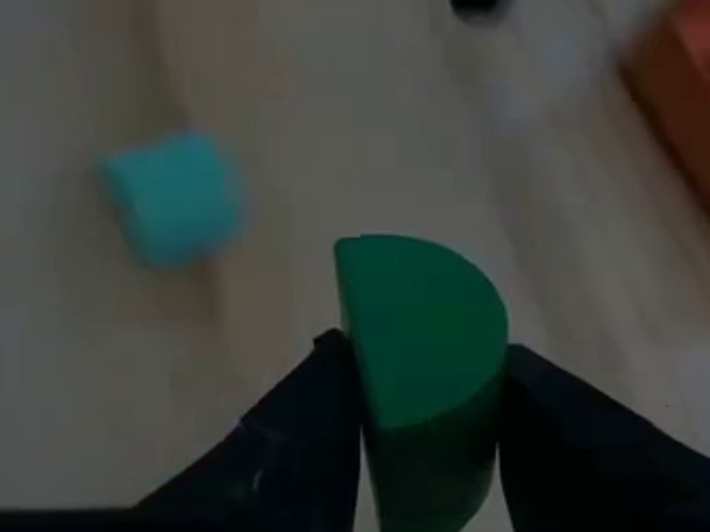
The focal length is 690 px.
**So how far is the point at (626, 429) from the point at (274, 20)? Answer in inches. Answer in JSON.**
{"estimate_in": 8.8}

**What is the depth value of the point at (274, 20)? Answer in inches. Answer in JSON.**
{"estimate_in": 10.2}

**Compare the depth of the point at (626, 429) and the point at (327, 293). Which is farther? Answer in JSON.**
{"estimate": "point at (327, 293)"}

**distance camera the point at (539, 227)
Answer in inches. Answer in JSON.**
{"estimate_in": 10.4}

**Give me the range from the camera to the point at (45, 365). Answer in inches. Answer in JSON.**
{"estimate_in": 6.9}

